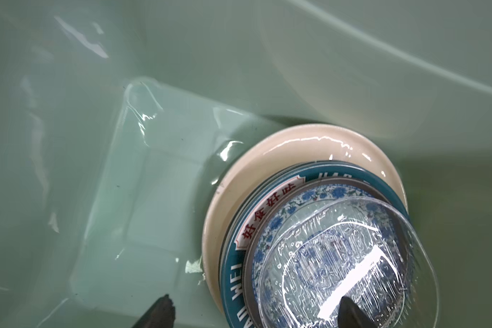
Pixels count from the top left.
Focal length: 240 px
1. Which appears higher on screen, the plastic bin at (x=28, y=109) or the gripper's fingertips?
The plastic bin at (x=28, y=109).
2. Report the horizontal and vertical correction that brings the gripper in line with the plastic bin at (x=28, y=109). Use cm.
Left: 11.8 cm; up: 5.8 cm.
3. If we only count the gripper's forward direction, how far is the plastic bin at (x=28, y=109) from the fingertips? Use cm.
6.2 cm.
